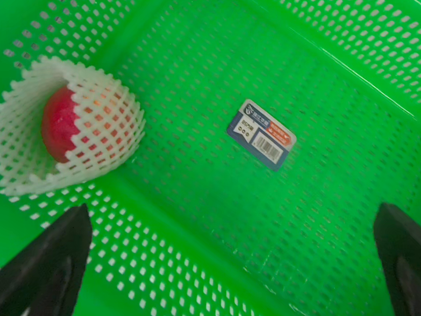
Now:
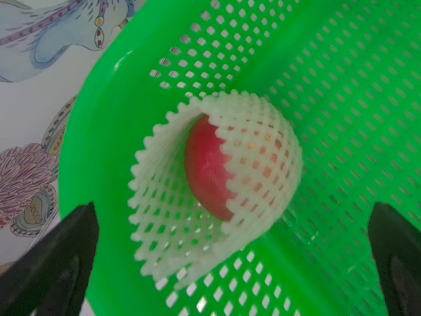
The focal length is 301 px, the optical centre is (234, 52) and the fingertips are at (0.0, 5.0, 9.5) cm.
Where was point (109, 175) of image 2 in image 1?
out of view
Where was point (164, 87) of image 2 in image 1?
[18, 67]
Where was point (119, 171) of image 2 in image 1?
out of view
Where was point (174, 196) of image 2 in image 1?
[29, 145]
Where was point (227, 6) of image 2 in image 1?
[71, 1]
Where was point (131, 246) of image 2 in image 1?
out of view
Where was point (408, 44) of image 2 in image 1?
[212, 30]
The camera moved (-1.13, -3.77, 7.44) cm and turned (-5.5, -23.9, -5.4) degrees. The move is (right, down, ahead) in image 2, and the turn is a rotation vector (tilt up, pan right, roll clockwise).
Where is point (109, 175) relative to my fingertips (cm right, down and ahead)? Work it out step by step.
Match in image 1: out of view, so can't triangulate
Depth ≈ 13.3 cm
Right of the camera ≈ -5.5 cm
Down from the camera ≈ 5.1 cm
Offset = (right, down, depth) − fingertips = (-5.5, 5.1, 13.3) − (0.0, 5.0, 9.5) = (-5.5, 0.1, 3.8) cm
Between the fingers? no
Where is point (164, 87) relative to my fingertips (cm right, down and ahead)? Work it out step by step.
Match in image 1: (18, 67)
Lens distortion: small
With the camera's turn undone = (18, 67) rotated by (5.5, 23.9, 5.4) degrees = (172, 26)
Disparity in y = 26 − 87 = -61 px
Pixels from centre = 26 − 52 = -26 px
Depth = (focal length × move down − pixels from centre × move ahead) ÷ disparity = (301 × (-3.77) − (-26) × 7.44) ÷ (-61) = (-1134.77 − (-193.44)) ÷ (-61) = -941.33 ÷ (-61) = 15.4 cm
Right of the camera = (x − centre x) × depth ÷ focal length = (164 − 234) × 15.4 ÷ 301 = -3.6 cm
Down from the camera = (y − centre y) × depth ÷ focal length = (87 − 52) × 15.4 ÷ 301 = 1.8 cm
Offset = (right, down, depth) − fingertips = (-3.6, 1.8, 15.4) − (0.0, 5.0, 9.5) = (-3.6, -3.2, 5.9) cm
Between the fingers? no
